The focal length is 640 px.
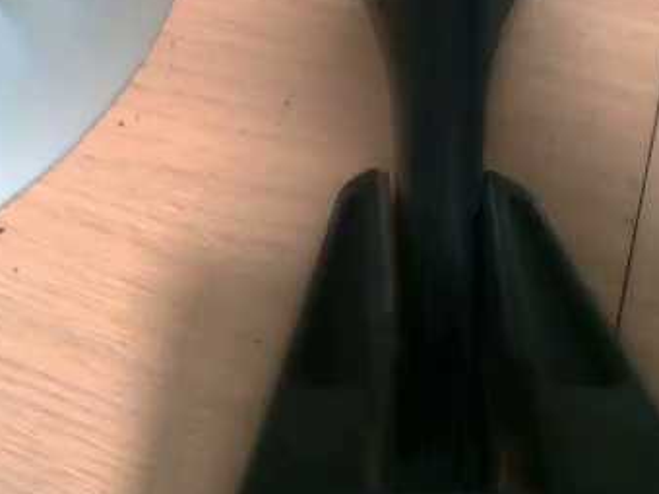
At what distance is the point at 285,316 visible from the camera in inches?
5.19

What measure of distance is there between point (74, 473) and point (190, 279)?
0.041m

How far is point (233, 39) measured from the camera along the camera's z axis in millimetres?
152

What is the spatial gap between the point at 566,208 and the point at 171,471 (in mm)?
98

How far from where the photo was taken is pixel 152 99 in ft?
0.489

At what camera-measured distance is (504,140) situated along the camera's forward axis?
14.5cm

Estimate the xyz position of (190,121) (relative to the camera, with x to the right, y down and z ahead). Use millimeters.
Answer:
(-32, -29, 148)

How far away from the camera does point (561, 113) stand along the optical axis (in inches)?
5.79

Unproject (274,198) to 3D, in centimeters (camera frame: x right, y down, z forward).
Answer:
(-1.2, -1.1, 14.2)

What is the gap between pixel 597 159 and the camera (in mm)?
142

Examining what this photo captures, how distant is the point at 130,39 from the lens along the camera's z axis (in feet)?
0.472

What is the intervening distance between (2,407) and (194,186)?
0.186 feet

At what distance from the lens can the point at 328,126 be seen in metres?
0.145

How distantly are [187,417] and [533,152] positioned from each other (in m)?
0.094

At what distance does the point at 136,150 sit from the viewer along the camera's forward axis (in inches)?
5.75

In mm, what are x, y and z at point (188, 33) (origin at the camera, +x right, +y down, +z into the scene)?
(-34, -52, 153)

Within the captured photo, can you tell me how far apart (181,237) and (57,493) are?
0.053 m
